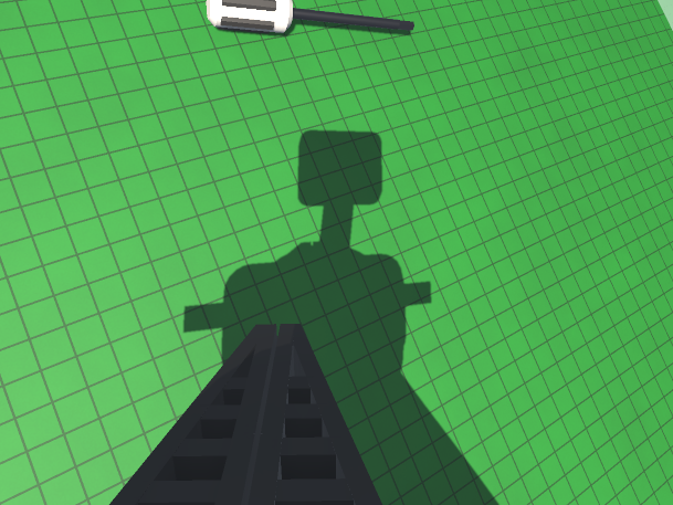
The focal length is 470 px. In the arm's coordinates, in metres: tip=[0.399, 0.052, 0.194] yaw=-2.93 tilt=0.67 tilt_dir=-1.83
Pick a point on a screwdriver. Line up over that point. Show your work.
Screwdriver: at (274, 10)
Where the gripper would land if lowered straight down: (213, 344)
Error right in the picture ≈ 0.021 m
Error up in the picture ≈ 0.162 m
Picture right, in the arm's axes = (cos(yaw), sin(yaw)) = (cos(-2.93), sin(-2.93)) = (-0.978, -0.210)
Picture up, in the arm's axes = (-sin(yaw), cos(yaw)) = (0.210, -0.978)
Move = error right × picture right + error up × picture up = 0.021 × (-0.978, -0.210) + 0.162 × (0.210, -0.978) = (0.013, -0.163) m
New position = tip + move = (0.399, 0.052) + (0.013, -0.163) = (0.412, -0.111) m
Length of the move = √(0.013² + (-0.163)²) = 0.164 m
Lined up before the move (within 0.02 m)? 0.164 ≥ 0.02, so no
